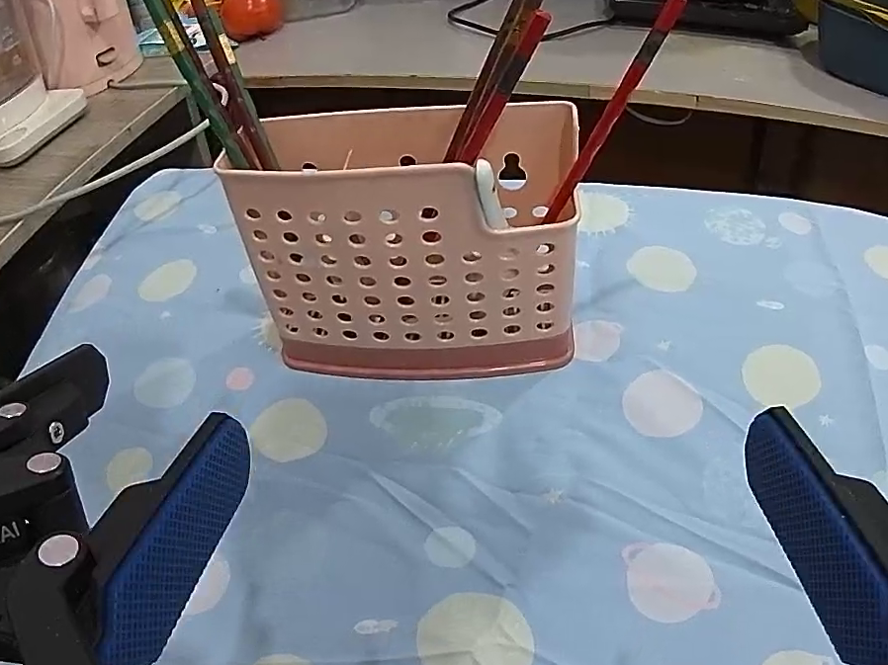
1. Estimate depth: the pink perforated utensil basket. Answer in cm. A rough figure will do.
32 cm
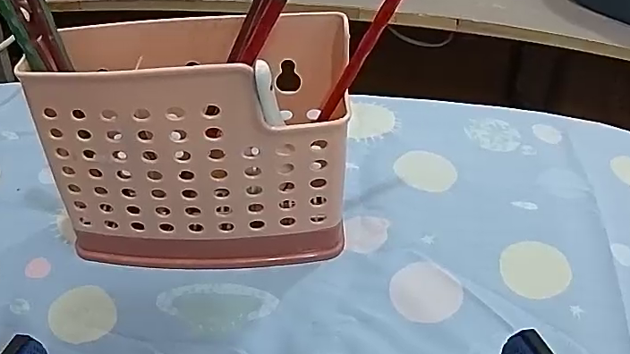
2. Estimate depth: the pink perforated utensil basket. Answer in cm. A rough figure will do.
31 cm
